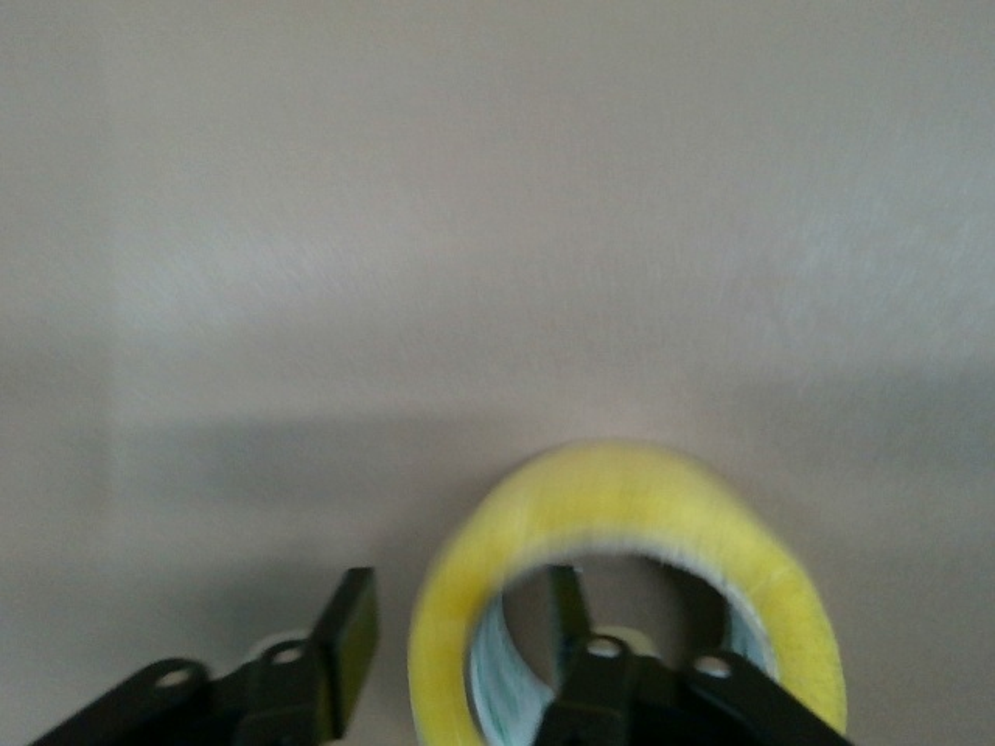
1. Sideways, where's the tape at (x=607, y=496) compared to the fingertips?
Maybe 3.8 centimetres to the right.
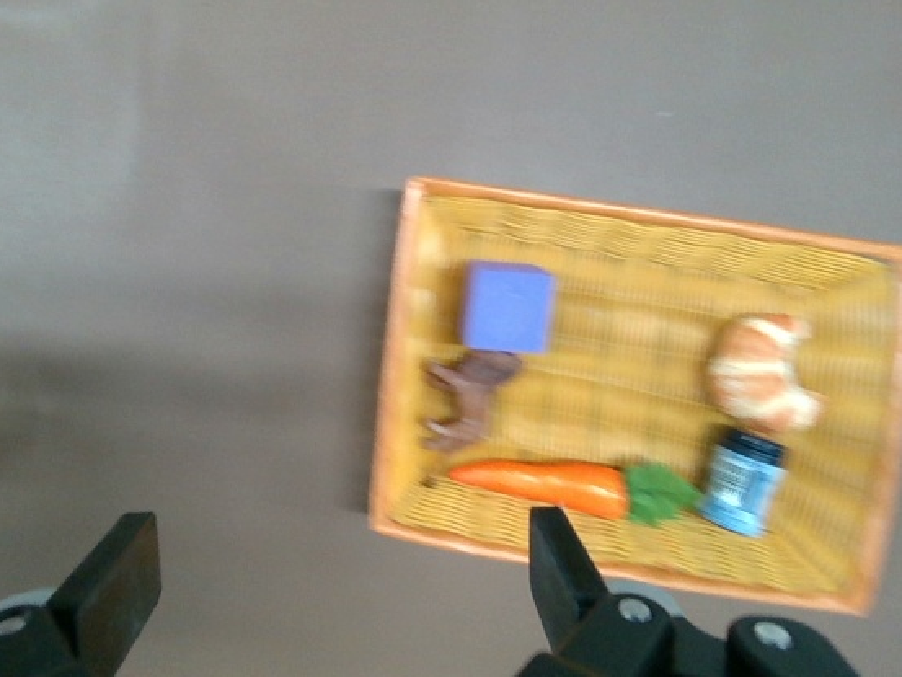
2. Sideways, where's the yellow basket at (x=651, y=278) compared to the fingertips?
Maybe 23.8 centimetres to the right.
